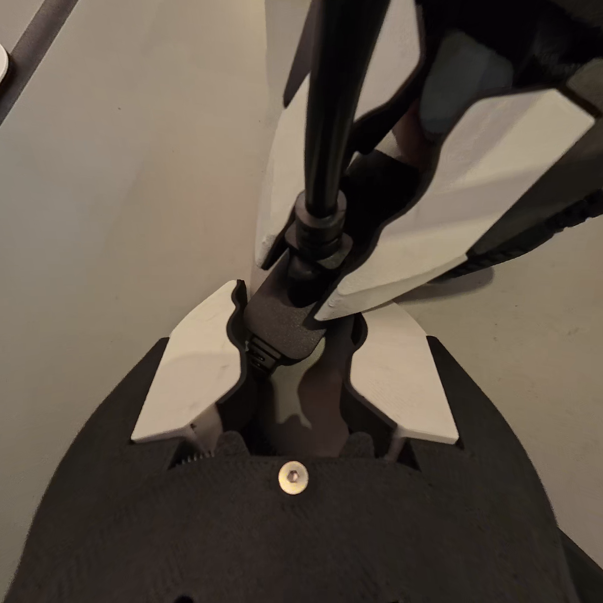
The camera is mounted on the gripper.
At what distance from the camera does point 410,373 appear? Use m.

About 0.077 m.

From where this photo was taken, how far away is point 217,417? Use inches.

About 2.6 in.

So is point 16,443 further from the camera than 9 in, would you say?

No.

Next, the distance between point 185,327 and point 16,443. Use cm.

About 12.2 cm.

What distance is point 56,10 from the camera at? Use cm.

About 18.6 cm.

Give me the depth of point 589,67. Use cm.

About 6.0 cm.

